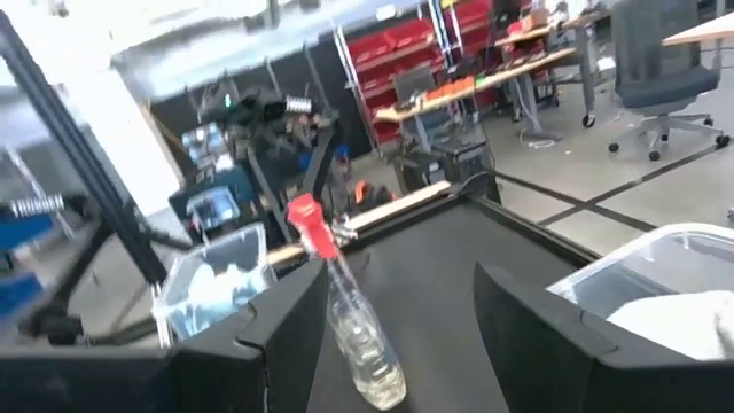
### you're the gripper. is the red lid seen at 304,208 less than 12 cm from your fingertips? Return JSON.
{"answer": false}

